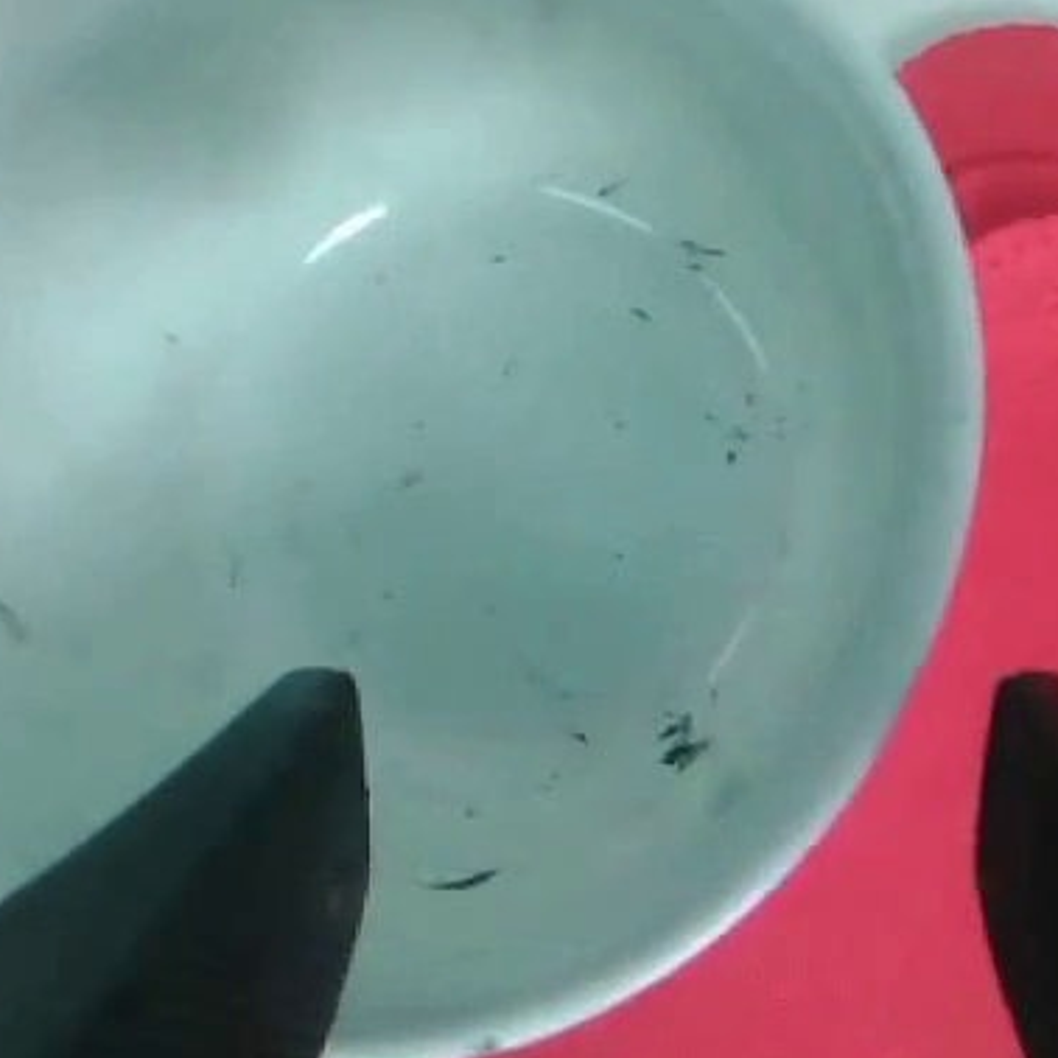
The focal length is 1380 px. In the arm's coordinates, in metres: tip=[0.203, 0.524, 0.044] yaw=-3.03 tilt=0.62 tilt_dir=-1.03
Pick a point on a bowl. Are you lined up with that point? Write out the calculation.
Bowl: pixel (446, 309)
Where the gripper would land, going straight down: (725, 766)
Error right in the image ~ -0.050 m
Error up in the image ~ 0.059 m
Image right, in the arm's axes = (cos(yaw), sin(yaw)) = (cos(-3.03), sin(-3.03)) = (-0.994, -0.111)
Image up, in the arm's axes = (-sin(yaw), cos(yaw)) = (0.111, -0.994)
Move = error right * image right + error up * image up = -0.050 * (-0.994, -0.111) + 0.059 * (0.111, -0.994) = (0.056, -0.053) m
Goal = tip + move = (0.203, 0.524) + (0.056, -0.053) = (0.259, 0.471) m
Distance to move = sqrt(0.056**2 + (-0.053)**2) = 0.077 m
Lined up (within 0.02 m)? 0.077 >= 0.02, so no
